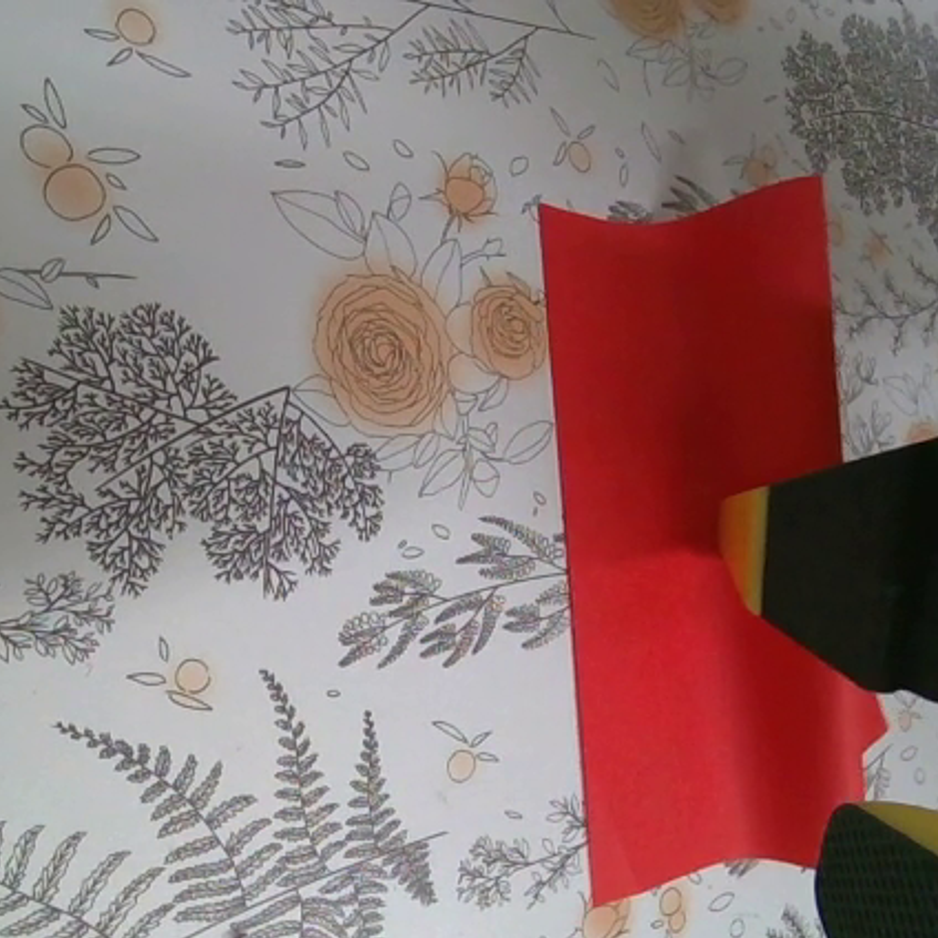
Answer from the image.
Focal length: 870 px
the sheet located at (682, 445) left or right of hand = Right.
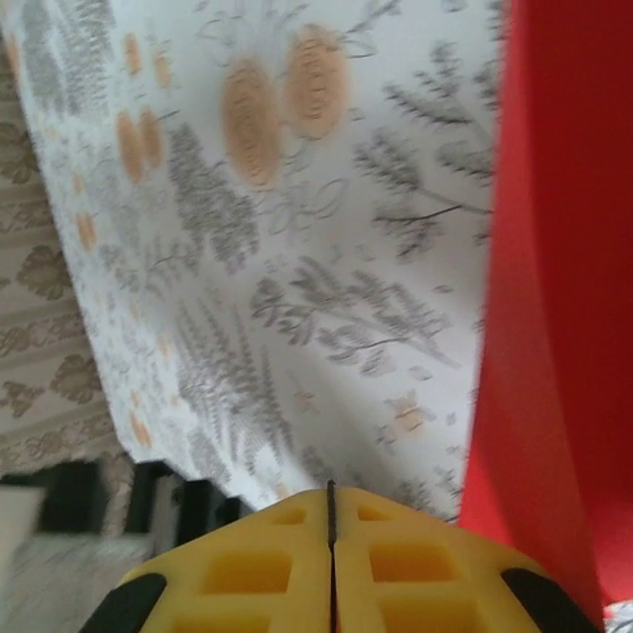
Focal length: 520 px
the red paper located at (612, 290) left or right of hand = Right.
